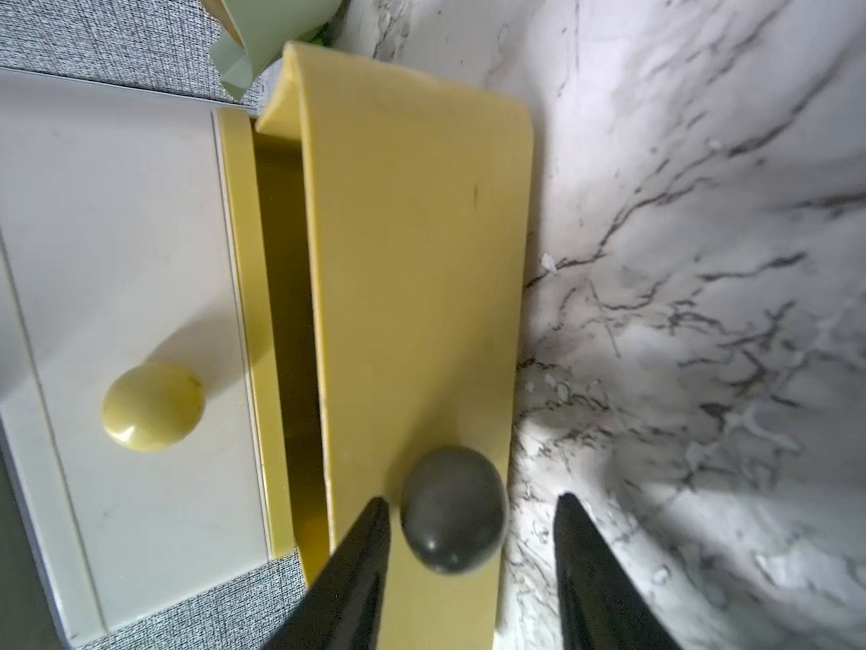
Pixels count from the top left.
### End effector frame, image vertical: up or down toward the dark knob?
up

